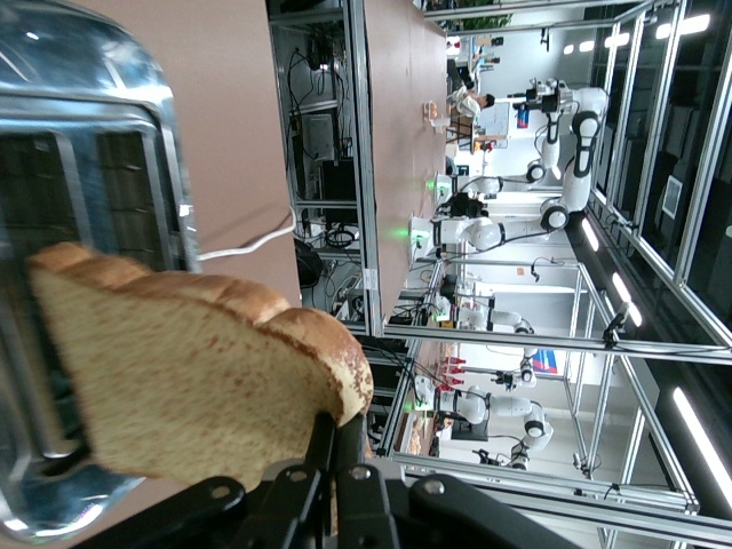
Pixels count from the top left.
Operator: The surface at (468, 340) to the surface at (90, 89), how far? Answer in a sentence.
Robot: Measured in 3D, the distance from the surface at (468, 340) to the surface at (90, 89) is 59 in.
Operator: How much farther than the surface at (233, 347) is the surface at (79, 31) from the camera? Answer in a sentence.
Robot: Relative to the surface at (233, 347), the surface at (79, 31) is further back by 2 in.
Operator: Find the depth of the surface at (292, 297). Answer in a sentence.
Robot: Along the camera's viewing axis, the surface at (292, 297) is 33 in out.
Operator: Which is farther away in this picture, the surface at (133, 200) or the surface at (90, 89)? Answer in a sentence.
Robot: Between the surface at (133, 200) and the surface at (90, 89), the object deeper in the scene is the surface at (133, 200).
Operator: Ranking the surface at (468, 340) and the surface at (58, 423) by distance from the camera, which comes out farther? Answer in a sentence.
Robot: When the surface at (468, 340) and the surface at (58, 423) are compared by camera distance, the farther is the surface at (468, 340).
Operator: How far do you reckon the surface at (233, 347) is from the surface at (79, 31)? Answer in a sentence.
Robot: As the crow flies, the surface at (233, 347) to the surface at (79, 31) is 6 in.
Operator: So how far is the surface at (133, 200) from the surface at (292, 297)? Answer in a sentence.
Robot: A straight line from the surface at (133, 200) to the surface at (292, 297) would be 24 in long.
